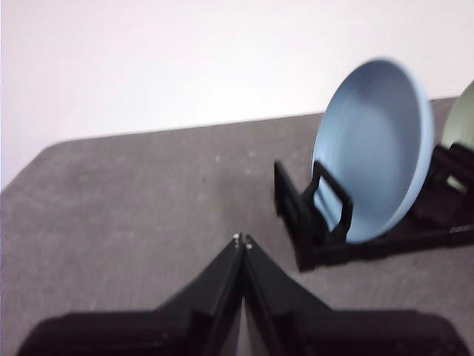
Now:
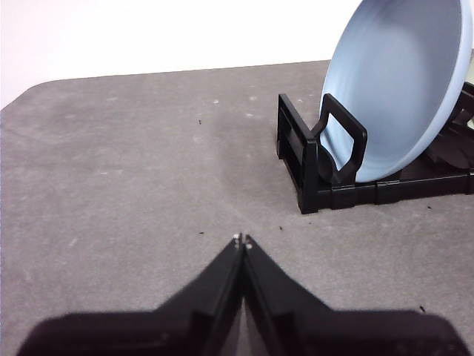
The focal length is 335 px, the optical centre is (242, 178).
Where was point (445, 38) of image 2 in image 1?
[413, 121]
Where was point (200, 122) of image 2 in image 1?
[204, 180]
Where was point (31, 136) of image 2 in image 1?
[48, 199]
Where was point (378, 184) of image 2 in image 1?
[367, 244]
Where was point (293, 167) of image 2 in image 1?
[290, 227]
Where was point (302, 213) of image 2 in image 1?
[300, 271]
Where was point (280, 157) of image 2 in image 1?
[278, 215]
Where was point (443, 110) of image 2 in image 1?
[414, 185]
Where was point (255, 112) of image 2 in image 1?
[254, 168]
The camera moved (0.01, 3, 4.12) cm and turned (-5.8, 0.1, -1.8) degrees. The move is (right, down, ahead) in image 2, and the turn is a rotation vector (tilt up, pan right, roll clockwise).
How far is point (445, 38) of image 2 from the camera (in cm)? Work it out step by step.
In image 1: (413, 121)
Lens distortion: small
Without the rotation = (413, 121) rotated by (5.8, -0.1, 1.8) degrees = (418, 91)
Disparity in y = 91 - 38 = 53 px
Pixels from centre = 91 - 178 = -87 px
Depth = (focal length · move down - pixels from centre · move ahead) / disparity = (335 · 3 - (-87) · 4.12) / 53 = (1005 - (-358.44)) / 53 = 1363.44 / 53 = 25.7 cm
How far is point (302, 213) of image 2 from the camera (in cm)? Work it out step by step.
In image 1: (300, 271)
Lens distortion: small
Without the rotation = (300, 271) rotated by (5.8, -0.1, 1.8) degrees = (296, 237)
Disparity in y = 237 - 213 = 24 px
Pixels from centre = 237 - 178 = 59 px
Depth = (focal length · move down - pixels from centre · move ahead) / disparity = (335 · 3 - 59 · 4.12) / 24 = (1005 - 243.08) / 24 = 761.92 / 24 = 31.7 cm
